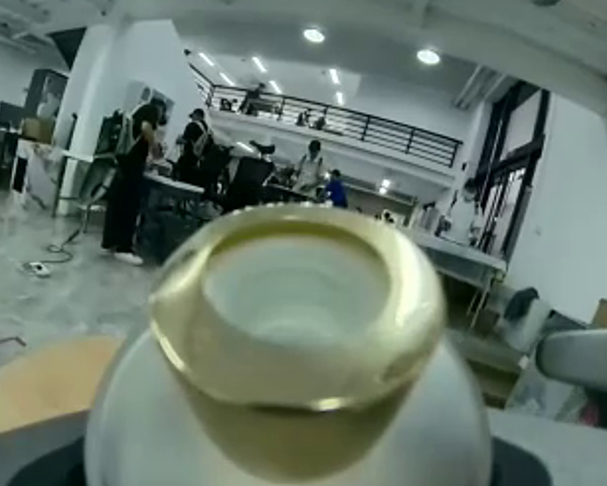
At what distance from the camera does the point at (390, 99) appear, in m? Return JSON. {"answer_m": 5.676}
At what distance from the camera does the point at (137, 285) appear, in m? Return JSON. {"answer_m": 1.966}
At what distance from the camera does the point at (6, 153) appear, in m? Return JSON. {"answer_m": 2.880}
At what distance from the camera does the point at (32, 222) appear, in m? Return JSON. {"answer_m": 2.301}
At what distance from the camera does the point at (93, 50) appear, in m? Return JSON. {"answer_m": 2.940}
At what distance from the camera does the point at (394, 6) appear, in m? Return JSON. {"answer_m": 2.112}
